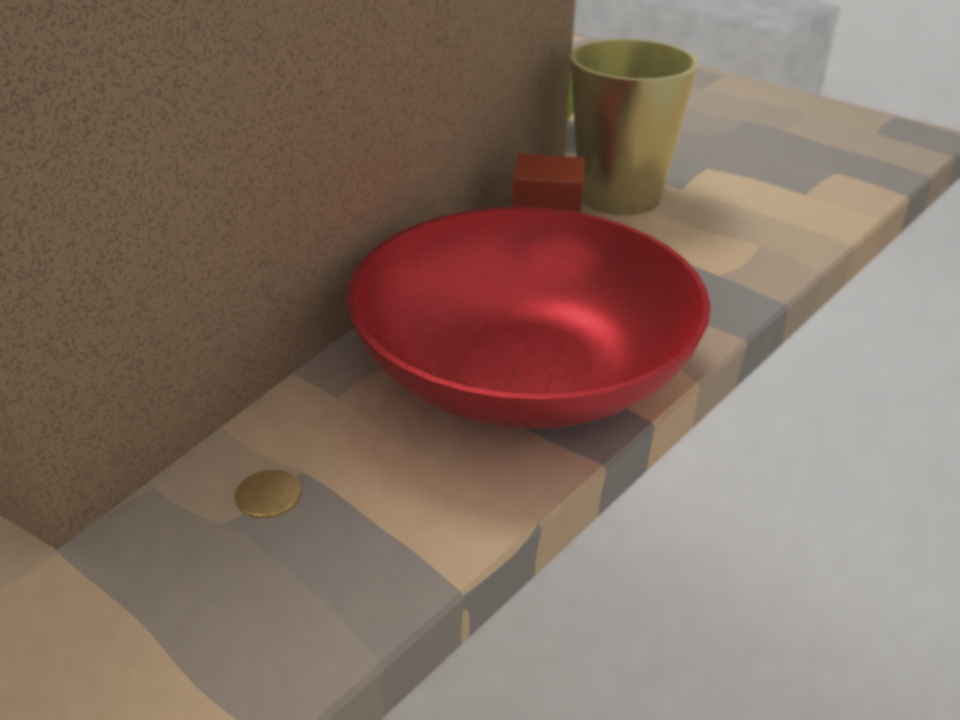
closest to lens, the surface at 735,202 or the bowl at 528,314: bowl at 528,314
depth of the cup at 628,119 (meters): 0.535
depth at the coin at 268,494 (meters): 0.376
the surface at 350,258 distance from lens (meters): 0.455
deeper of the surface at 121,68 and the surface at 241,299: surface at 241,299
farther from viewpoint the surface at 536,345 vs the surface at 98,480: surface at 536,345
